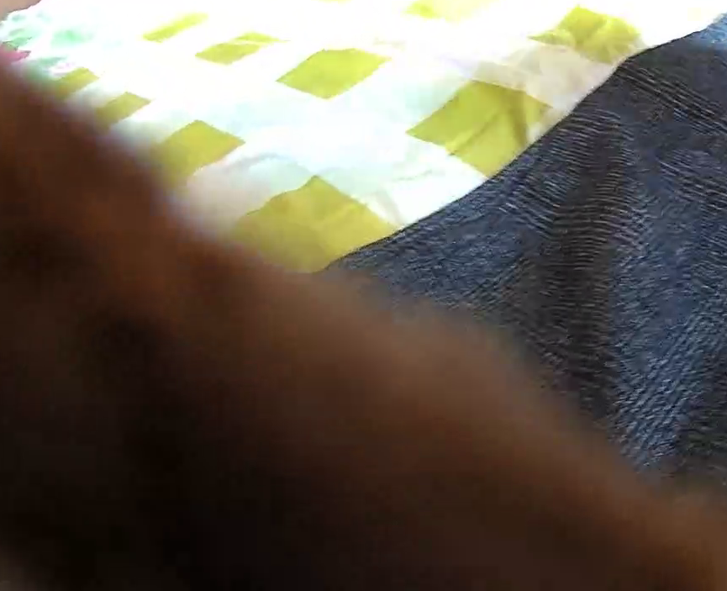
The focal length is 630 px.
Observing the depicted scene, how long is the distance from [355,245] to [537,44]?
7.20 inches

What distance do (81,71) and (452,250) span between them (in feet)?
1.373

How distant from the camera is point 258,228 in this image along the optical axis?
26.1 centimetres

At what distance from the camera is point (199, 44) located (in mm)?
455

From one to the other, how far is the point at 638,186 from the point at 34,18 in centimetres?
85.5

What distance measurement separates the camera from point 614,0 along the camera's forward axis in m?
0.372

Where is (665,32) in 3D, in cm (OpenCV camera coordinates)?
(18.2, -16.2, 32.8)

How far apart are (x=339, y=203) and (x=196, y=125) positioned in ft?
0.438

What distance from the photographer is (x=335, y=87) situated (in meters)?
0.351

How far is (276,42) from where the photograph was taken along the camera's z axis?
422mm

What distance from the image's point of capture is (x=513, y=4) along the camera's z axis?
38.0cm

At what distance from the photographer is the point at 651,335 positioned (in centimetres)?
17.1

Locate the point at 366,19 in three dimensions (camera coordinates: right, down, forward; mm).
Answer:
(0, -194, 413)

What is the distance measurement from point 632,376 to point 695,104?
0.173 m

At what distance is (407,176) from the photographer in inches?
10.41

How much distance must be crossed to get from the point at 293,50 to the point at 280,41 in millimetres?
25

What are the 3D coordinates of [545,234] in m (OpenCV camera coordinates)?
(0.064, -0.022, 0.215)

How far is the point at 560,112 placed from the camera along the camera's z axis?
11.06 inches
